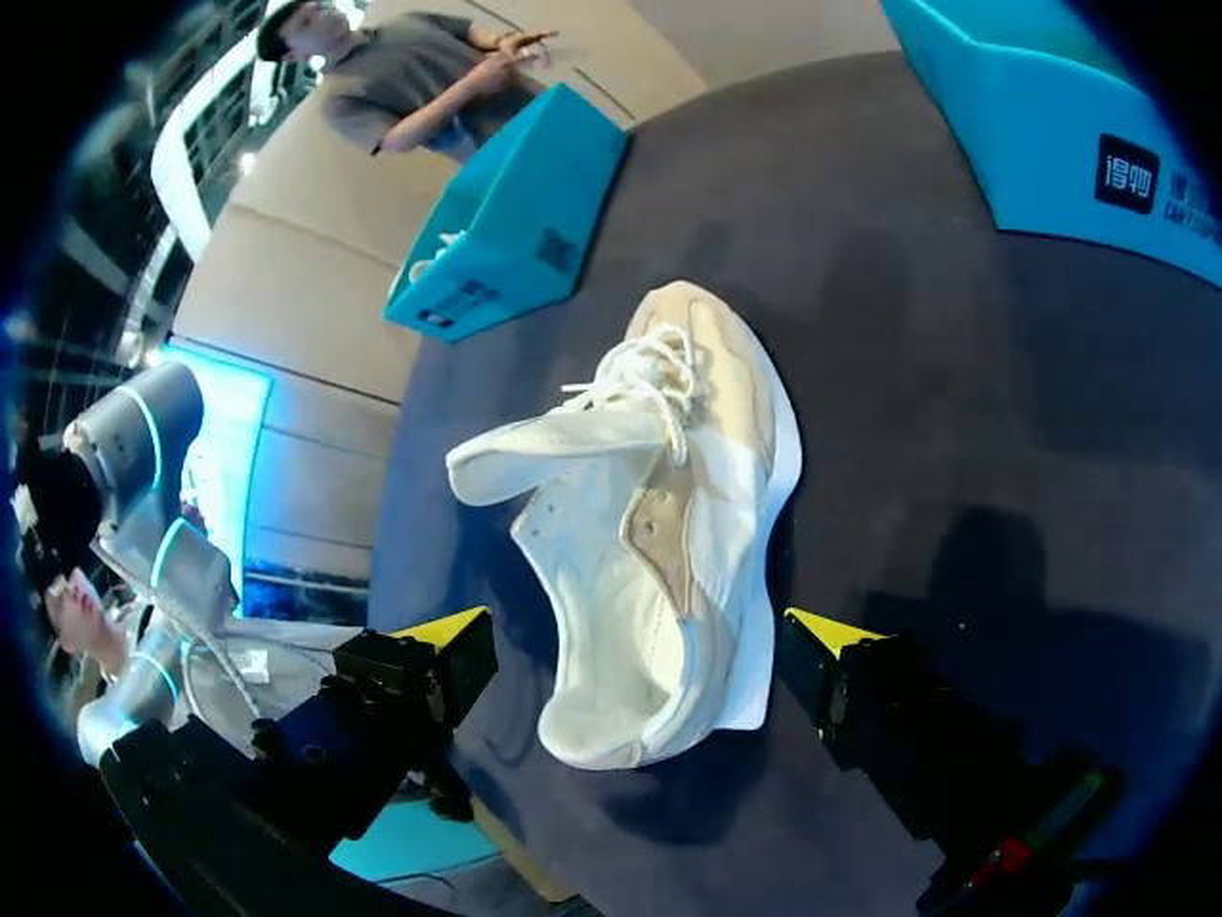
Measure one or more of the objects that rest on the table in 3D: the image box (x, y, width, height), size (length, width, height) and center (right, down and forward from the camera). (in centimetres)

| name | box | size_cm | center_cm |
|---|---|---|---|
| white beige sneaker | [447, 281, 355, 489] | [24.9, 9.5, 16.2] | [1.9, 1.5, 18.6] |

